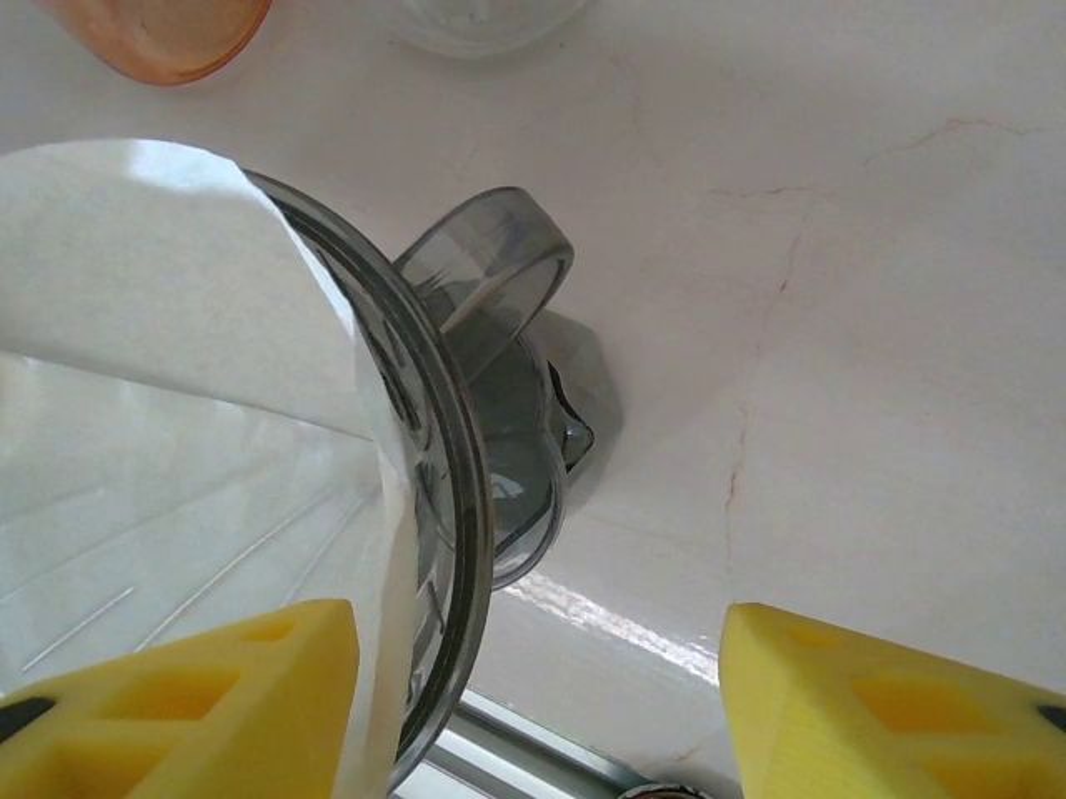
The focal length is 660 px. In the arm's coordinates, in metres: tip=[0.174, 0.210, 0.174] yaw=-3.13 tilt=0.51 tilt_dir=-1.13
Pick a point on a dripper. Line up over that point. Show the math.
Dripper: at (458, 450)
Where the gripper would land: (631, 483)
Error right in the picture ≈ -0.009 m
Error up in the picture ≈ 0.027 m
Picture right, in the arm's axes = (cos(yaw), sin(yaw)) = (cos(-3.13), sin(-3.13)) = (-1.000, -0.012)
Picture up, in the arm's axes = (-sin(yaw), cos(yaw)) = (0.012, -1.000)
Move = error right * picture right + error up * picture up = -0.009 * (-1.000, -0.012) + 0.027 * (0.012, -1.000) = (0.009, -0.027) m
Goal = tip + move = (0.174, 0.210) + (0.009, -0.027) = (0.183, 0.183) m
Length of the move = sqrt(0.009^2 + (-0.027)^2) = 0.028 m
Lined up before moving (within 0.02 m)? 0.028 >= 0.02, so no
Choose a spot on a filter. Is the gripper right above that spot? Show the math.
Filter: at (150, 283)
Where the gripper would land: (631, 483)
Error right in the picture ≈ -0.064 m
Error up in the picture ≈ 0.053 m
Picture right, in the arm's axes = (cos(yaw), sin(yaw)) = (cos(-3.13), sin(-3.13)) = (-1.000, -0.012)
Picture up, in the arm's axes = (-sin(yaw), cos(yaw)) = (0.012, -1.000)
Move = error right * picture right + error up * picture up = -0.064 * (-1.000, -0.012) + 0.053 * (0.012, -1.000) = (0.065, -0.052) m
Goal = tip + move = (0.174, 0.210) + (0.065, -0.052) = (0.239, 0.158) m
Length of the move = sqrt(0.065^2 + (-0.052)^2) = 0.083 m
Lined up (within 0.02 m)? 0.083 >= 0.02, so no
